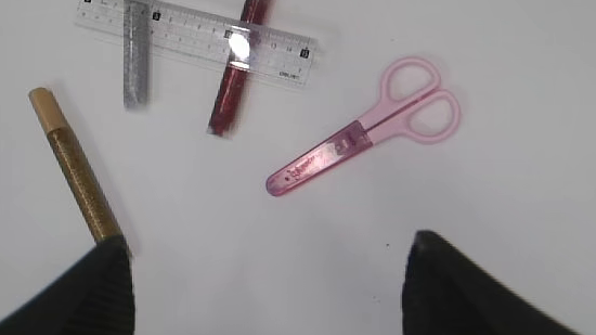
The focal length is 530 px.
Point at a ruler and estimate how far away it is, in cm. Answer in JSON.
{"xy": [279, 56], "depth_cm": 32.3}
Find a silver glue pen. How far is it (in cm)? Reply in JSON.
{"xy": [135, 16], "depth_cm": 34.4}
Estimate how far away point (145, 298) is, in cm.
33.9
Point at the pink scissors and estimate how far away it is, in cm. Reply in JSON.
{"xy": [389, 119], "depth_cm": 31.7}
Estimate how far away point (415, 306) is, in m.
0.11
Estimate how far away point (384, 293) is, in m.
0.31
